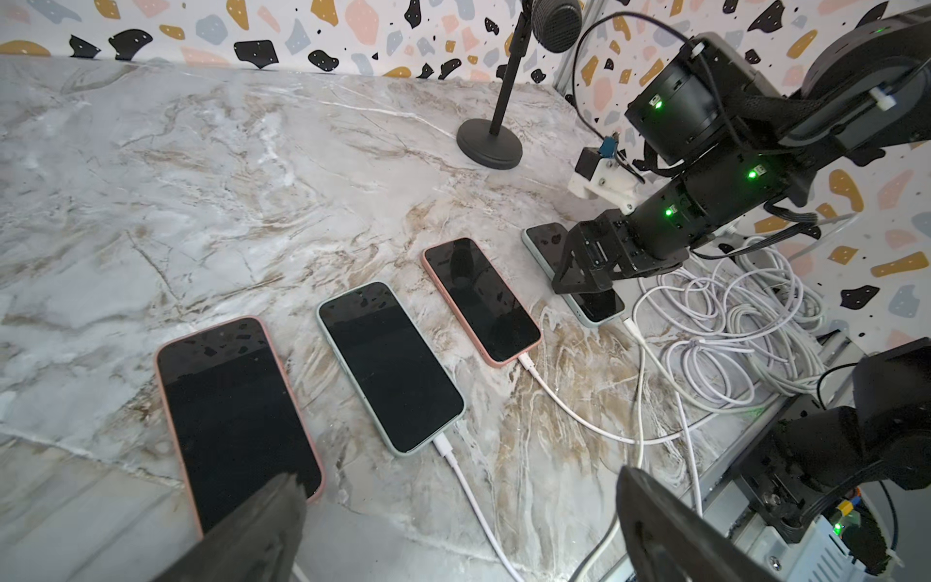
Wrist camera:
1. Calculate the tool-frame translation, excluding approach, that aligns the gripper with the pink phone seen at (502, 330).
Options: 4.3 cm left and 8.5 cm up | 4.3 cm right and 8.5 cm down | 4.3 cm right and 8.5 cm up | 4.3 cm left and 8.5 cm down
4.3 cm right and 8.5 cm down
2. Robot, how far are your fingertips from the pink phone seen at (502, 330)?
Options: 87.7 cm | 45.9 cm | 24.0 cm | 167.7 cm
24.0 cm
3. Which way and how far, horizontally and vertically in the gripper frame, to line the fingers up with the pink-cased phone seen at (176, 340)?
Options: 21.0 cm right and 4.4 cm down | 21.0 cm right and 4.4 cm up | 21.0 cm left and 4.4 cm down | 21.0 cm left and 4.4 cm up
21.0 cm left and 4.4 cm down
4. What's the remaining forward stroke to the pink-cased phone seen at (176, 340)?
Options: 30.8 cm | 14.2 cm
14.2 cm
